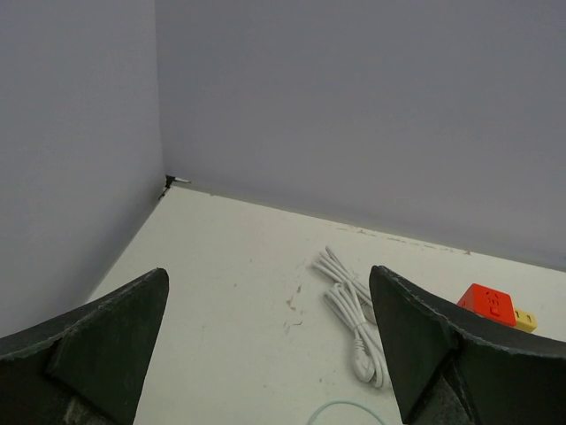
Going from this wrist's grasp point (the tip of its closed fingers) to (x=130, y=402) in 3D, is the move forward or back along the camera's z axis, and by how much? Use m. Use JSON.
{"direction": "back", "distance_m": 0.039}

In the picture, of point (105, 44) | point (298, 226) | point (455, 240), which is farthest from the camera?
point (455, 240)

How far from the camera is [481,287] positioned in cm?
52.9

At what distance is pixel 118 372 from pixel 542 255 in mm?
889

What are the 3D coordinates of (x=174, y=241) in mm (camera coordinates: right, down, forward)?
(-207, 47, 626)

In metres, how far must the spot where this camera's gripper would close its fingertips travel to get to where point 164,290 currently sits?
0.044

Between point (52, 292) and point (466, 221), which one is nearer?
point (52, 292)

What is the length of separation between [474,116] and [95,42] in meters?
0.597

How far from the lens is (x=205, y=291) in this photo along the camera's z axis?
55.2cm

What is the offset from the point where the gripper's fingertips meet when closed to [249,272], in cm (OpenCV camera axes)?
(-5.9, 7.4, 44.9)

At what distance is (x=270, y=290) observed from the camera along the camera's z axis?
1.882 ft

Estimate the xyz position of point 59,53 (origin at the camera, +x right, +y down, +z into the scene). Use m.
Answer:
(-0.266, -0.188, 0.396)

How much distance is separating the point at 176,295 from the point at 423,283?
17.26 inches

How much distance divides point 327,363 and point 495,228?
1.592 feet

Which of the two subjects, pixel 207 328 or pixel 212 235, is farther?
pixel 212 235

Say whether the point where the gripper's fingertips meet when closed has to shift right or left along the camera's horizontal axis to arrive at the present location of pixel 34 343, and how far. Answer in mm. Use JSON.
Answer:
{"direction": "left", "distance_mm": 47}

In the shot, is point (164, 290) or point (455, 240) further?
point (455, 240)

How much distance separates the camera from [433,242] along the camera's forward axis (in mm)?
751

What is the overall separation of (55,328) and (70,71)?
44.4 cm

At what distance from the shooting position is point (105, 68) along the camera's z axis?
484 mm

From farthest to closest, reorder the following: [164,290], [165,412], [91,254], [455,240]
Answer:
[455,240] > [91,254] > [165,412] > [164,290]

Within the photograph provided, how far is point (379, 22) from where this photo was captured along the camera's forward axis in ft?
1.731

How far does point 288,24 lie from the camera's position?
55.0 cm

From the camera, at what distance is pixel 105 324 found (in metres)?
0.095

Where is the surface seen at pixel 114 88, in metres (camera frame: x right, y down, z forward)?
(-0.263, -0.191, 0.517)

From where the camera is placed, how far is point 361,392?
0.466 meters

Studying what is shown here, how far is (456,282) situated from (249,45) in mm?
574
